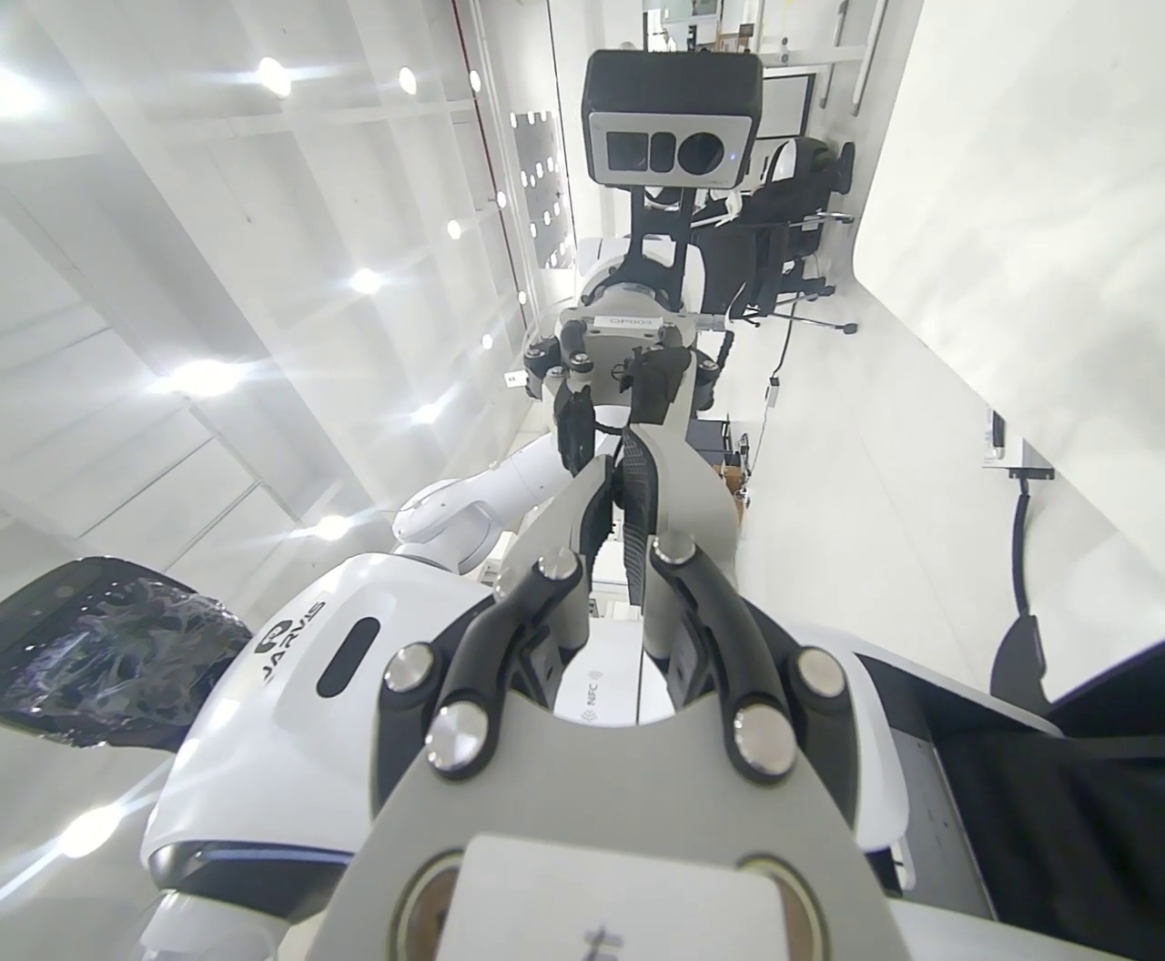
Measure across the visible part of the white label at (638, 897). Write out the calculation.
Actual size ~ 3.6 cm
Opposite edges: (454, 897), (779, 897)
Size in the image = 779 - 454 = 325 px
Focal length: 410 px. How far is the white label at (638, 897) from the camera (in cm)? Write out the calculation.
Depth = focal length * actual size / size in the image = 410 * 3.6 / 325 = 4.5 cm
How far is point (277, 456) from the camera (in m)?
3.976
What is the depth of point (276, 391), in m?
3.923
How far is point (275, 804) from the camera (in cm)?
30.2
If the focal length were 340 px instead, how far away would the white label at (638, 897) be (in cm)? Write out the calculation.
Depth = focal length * actual size / size in the image = 340 * 3.6 / 325 = 3.8 cm
